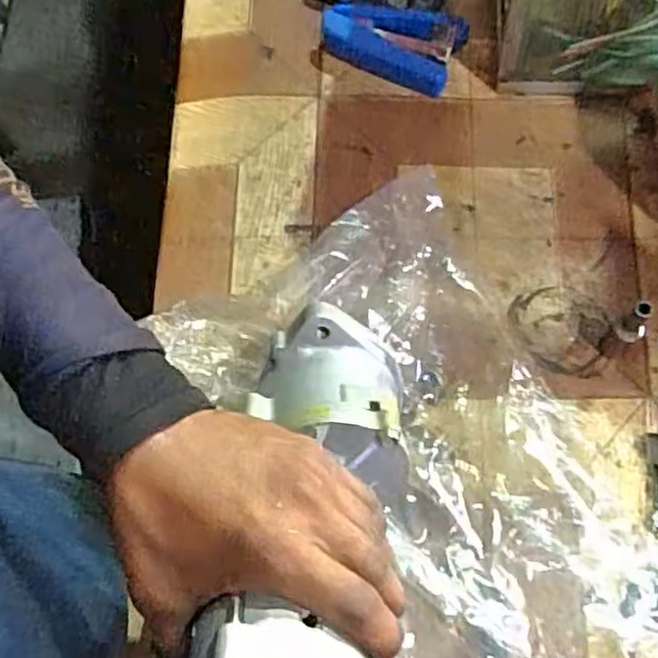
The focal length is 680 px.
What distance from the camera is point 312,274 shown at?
18.94 inches

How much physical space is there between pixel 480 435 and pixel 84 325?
0.278m

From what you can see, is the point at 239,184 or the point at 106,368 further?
the point at 239,184

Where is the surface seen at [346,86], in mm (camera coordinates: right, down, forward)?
(20, -200, 609)

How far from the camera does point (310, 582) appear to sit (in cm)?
26.6

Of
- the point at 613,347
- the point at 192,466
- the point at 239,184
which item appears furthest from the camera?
the point at 239,184

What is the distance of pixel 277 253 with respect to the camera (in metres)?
0.545

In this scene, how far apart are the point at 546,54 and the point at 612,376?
0.918 feet

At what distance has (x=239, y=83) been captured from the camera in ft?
2.040

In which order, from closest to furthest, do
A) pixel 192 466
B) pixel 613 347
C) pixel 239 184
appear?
pixel 192 466 → pixel 613 347 → pixel 239 184

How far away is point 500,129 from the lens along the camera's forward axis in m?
0.578

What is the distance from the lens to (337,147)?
0.588 m

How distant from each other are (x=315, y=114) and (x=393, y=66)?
0.078m

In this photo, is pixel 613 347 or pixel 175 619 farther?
pixel 613 347

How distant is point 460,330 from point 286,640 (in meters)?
0.295

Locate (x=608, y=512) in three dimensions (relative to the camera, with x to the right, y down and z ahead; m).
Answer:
(0.196, 0.129, 0.439)

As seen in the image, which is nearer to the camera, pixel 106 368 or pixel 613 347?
pixel 106 368

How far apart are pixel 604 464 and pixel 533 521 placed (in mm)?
70

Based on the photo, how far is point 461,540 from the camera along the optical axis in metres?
0.437

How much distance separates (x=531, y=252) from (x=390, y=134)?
0.507 feet

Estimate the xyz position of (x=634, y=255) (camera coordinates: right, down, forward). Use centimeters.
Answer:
(24.6, -5.6, 52.7)

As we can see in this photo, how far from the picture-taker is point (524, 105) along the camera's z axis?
1.931 feet

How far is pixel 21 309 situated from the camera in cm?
30.4
